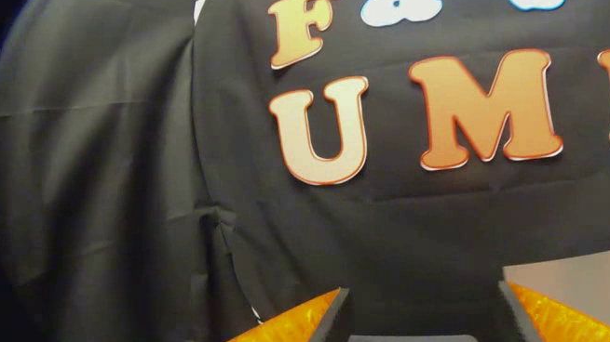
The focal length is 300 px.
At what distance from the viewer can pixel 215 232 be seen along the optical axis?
95.3 cm

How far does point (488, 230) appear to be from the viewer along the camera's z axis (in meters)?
0.66

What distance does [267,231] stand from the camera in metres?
1.02

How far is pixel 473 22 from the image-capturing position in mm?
626

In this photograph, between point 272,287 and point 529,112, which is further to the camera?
point 272,287

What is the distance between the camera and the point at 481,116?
0.64m

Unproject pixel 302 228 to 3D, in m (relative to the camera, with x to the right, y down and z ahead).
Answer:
(-0.017, 0.206, 0.950)

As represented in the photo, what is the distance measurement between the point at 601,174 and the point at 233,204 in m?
1.13

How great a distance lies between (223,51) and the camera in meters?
1.01

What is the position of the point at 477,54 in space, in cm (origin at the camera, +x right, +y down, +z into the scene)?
(42.0, -35.7, 62.7)

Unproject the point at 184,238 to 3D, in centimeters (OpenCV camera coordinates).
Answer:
(-40.9, 23.7, 88.8)

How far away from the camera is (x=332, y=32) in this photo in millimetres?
834

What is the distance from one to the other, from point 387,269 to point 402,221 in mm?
182

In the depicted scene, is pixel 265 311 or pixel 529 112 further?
pixel 265 311

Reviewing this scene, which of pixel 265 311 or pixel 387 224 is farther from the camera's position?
pixel 265 311

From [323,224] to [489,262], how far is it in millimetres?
502

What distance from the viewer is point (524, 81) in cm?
56.8

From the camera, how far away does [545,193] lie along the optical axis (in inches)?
22.68

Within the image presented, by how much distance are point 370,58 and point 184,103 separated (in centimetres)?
66.0

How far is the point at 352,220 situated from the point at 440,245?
0.27 metres

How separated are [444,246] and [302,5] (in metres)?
0.99
